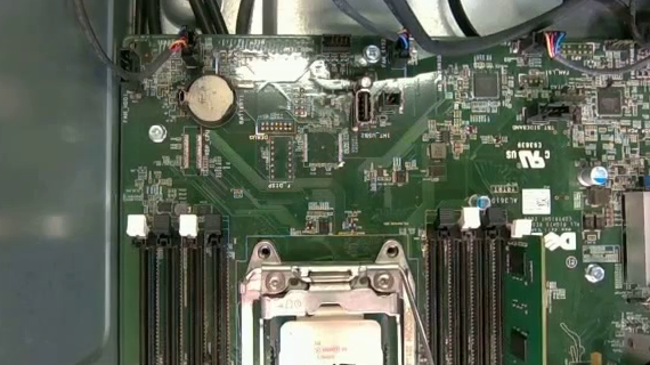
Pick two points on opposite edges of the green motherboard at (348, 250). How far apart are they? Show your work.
Actual size ~ 22.5 cm
Edge pixels: (120, 248), (625, 254)
Size in the image = sqrt((625 - 120)**2 + (254 - 248)**2) = 505 px
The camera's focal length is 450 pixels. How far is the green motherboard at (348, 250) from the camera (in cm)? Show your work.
Depth = focal length * actual size / size in the image = 450 * 22.5 / 505 = 20.0 cm
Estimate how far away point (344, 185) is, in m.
0.20
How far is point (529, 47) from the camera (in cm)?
20.2
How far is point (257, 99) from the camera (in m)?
0.20
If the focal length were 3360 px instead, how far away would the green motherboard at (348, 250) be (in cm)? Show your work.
Depth = focal length * actual size / size in the image = 3360 * 22.5 / 505 = 149.7 cm
